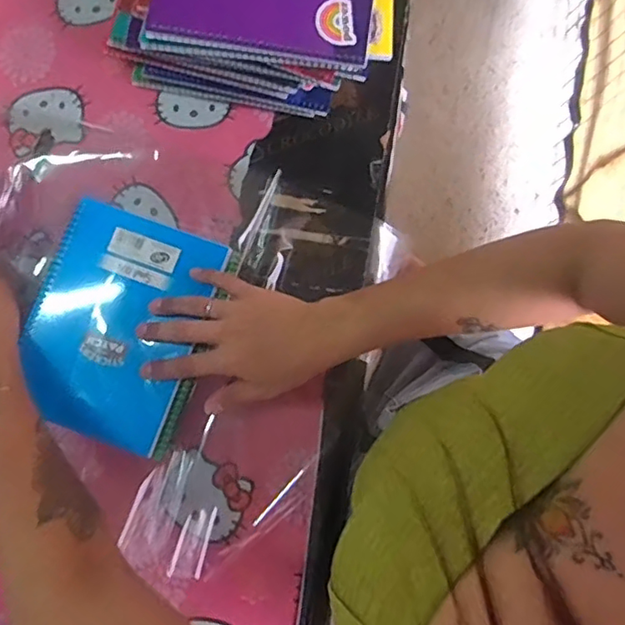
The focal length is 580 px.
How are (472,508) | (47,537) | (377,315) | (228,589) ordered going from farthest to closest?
(228,589) → (377,315) → (47,537) → (472,508)

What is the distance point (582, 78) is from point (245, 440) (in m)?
1.429

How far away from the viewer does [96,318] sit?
525 mm

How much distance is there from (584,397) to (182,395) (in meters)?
0.344

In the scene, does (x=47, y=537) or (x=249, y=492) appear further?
(x=249, y=492)

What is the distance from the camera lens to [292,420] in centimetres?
58.6

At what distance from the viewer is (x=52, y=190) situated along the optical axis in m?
0.603

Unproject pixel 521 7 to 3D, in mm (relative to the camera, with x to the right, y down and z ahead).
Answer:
(627, -915, 1670)

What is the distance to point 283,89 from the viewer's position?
578 mm

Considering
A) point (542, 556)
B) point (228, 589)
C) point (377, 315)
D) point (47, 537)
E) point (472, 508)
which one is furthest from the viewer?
point (228, 589)

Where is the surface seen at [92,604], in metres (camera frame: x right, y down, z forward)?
(-0.126, 0.166, 0.340)

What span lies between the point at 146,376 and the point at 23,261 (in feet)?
0.649

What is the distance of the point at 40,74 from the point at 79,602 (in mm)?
531

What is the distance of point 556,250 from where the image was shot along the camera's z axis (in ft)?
1.463

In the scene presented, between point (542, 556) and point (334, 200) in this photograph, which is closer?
point (542, 556)

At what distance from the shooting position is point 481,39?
1662 mm

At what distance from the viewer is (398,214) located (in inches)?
62.47

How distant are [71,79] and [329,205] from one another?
1.037ft

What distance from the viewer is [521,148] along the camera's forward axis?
5.320 feet

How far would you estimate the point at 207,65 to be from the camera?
0.566 meters

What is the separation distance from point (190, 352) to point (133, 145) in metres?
0.248

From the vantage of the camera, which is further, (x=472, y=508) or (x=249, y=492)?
(x=249, y=492)

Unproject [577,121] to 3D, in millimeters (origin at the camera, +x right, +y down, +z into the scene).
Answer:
(707, -512, 1518)
